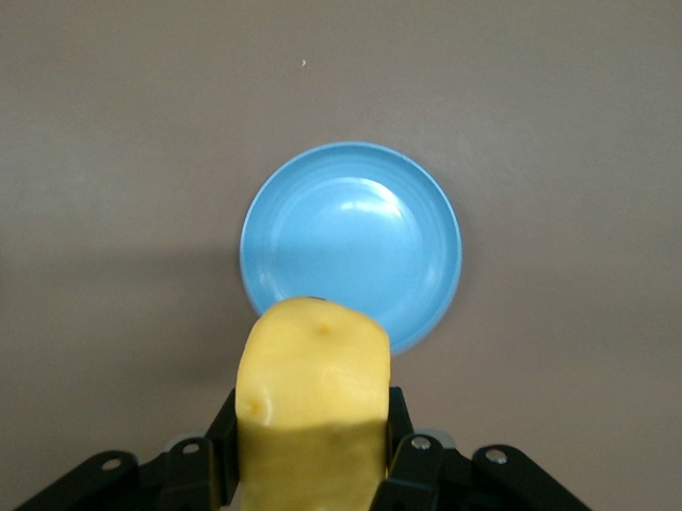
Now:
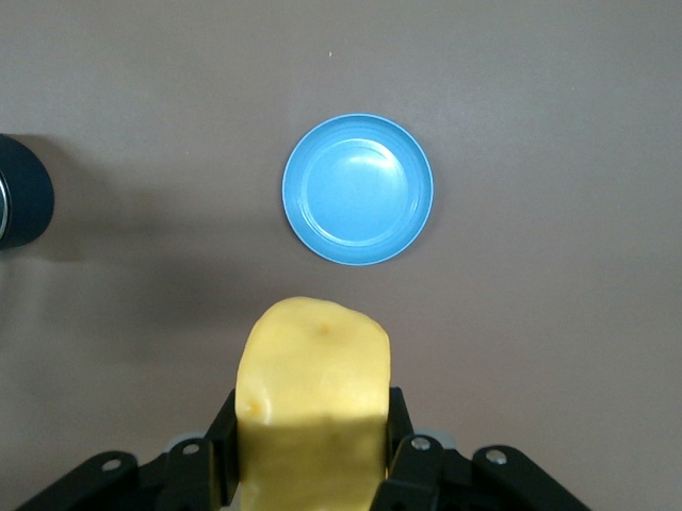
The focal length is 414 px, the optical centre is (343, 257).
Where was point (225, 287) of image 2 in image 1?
[168, 392]
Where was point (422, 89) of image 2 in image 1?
[436, 107]
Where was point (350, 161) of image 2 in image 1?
[339, 208]
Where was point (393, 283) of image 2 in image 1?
[408, 378]
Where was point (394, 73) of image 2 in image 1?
[396, 87]
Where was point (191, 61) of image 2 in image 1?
[112, 80]
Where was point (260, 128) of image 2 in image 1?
[211, 168]
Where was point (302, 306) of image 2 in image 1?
moved
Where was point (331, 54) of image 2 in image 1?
[307, 64]
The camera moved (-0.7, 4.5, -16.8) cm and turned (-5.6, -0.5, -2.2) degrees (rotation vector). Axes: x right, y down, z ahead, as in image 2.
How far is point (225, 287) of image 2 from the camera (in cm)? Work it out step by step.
In image 1: (168, 392)
Lens distortion: small
With the camera's turn undone = (168, 392) rotated by (5.6, 0.5, 2.2) degrees = (173, 342)
Parallax in y = 342 − 287 = 55 px
Pixels from centre = 342 − 257 = 85 px
Depth = (focal length × move down − pixels from centre × move ahead) ÷ parallax = (414 × 4.5 − 85 × (-16.8)) ÷ 55 = (1863 − (-1428)) ÷ 55 = 3291 ÷ 55 = 59.8 cm
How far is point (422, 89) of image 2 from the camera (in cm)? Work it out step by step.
In image 1: (436, 107)
Lens distortion: small
With the camera's turn undone = (436, 107) rotated by (5.6, 0.5, 2.2) degrees = (450, 63)
Parallax in x = 450 − 422 = 28 px
Pixels from centre = 450 − 343 = 107 px
Depth = (focal length × move right − pixels from centre × move ahead) ÷ parallax = (414 × (-0.7) − 107 × (-16.8)) ÷ 28 = (-289.8 − (-1797.6)) ÷ 28 = 1507.8 ÷ 28 = 53.9 cm
